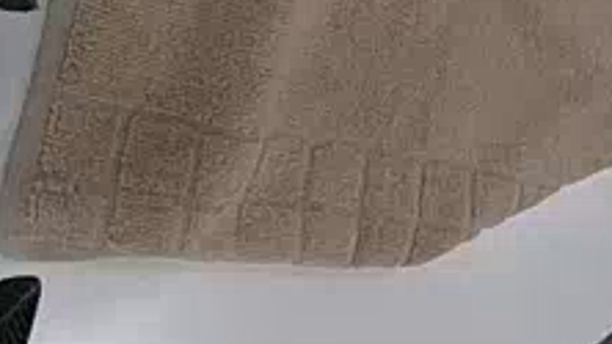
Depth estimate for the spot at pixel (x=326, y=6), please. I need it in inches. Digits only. 9.6
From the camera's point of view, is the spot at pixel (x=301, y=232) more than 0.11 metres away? Yes
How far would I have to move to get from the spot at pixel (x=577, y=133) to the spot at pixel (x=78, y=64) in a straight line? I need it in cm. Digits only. 25.4
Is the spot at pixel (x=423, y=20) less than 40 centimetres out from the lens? Yes
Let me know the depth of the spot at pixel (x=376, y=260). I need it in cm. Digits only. 28.9
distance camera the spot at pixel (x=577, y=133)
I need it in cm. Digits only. 32.5
